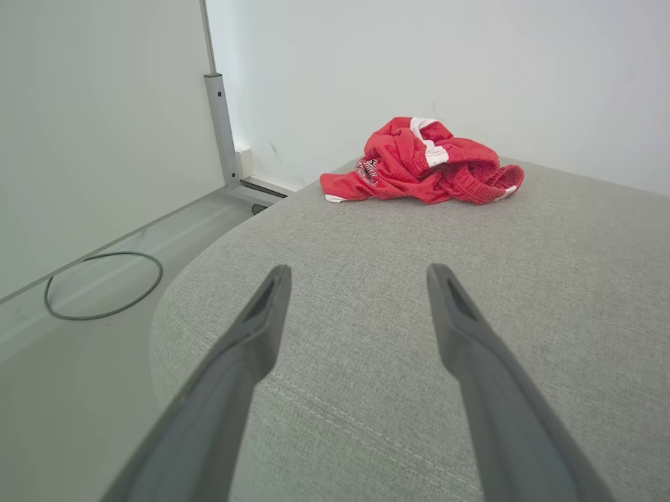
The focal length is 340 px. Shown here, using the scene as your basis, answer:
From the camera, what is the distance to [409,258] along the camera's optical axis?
0.955 ft

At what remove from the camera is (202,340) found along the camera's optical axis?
0.262 metres

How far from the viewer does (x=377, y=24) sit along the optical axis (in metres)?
0.694

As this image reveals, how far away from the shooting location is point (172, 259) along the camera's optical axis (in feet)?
2.948

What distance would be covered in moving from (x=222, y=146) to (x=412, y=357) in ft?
2.844

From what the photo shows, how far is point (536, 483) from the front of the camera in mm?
50

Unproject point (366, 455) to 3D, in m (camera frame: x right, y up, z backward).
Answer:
(0.018, -0.119, -0.188)

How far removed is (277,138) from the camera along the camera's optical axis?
0.963m

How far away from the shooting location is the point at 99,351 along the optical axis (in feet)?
2.107

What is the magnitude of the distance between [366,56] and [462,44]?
0.678 feet

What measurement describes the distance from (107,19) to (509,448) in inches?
34.55

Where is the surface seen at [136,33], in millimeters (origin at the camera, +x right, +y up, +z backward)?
(-397, 436, -691)

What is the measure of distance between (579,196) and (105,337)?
83.3cm

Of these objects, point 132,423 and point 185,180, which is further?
point 185,180

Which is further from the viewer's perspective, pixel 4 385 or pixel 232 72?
pixel 232 72

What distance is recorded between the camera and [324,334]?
24.4cm

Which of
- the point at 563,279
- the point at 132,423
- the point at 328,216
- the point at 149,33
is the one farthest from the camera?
the point at 149,33

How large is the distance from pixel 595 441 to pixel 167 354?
0.301 m

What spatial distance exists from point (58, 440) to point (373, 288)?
55.8 centimetres

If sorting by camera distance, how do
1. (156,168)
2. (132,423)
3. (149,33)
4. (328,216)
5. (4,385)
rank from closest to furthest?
(328,216)
(132,423)
(4,385)
(149,33)
(156,168)

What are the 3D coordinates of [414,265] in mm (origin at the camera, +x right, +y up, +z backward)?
(69, -13, -284)

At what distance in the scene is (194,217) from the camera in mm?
1027

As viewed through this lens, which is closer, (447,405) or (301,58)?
(447,405)
